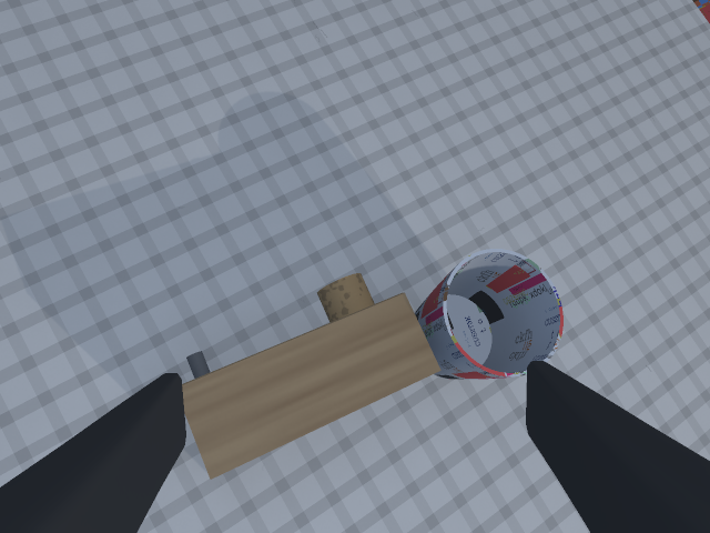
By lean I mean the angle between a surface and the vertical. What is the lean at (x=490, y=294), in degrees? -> 6 deg
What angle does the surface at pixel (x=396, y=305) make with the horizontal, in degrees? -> 0 deg
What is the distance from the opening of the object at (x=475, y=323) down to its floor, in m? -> 0.05 m
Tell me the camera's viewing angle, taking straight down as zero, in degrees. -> 21 deg
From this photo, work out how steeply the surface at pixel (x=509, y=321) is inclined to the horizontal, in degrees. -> 84 deg
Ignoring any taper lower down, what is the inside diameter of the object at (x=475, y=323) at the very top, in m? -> 0.04 m
